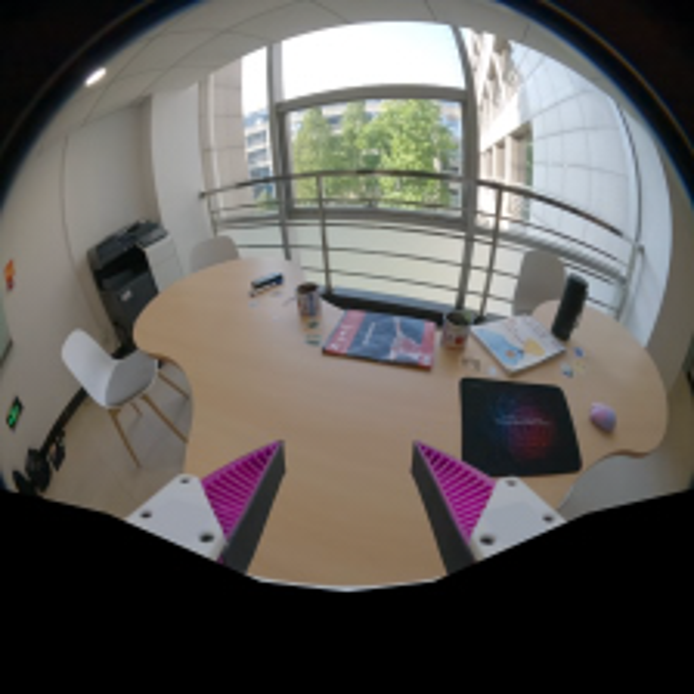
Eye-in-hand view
How far is the round wooden counter located at (311, 404) from where the picture was taken, in meters? Format: JSON
Answer:
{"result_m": 0.56}
What's the camera depth reading for point (556, 336), in meters? Format: JSON
Answer:
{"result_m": 0.69}
What is the distance between the camera and point (354, 171), in meters? Format: JSON
Answer:
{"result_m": 1.65}
What's farther from the viewpoint: point (391, 441) or point (339, 156)? Format: JSON
Answer:
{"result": "point (339, 156)"}
Could you figure out which of point (367, 140) and point (559, 286) is farther away? Format: JSON
Answer:
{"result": "point (367, 140)"}
I'm checking: point (447, 280) further than 0.8 metres from the camera? Format: JSON
Answer:
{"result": true}
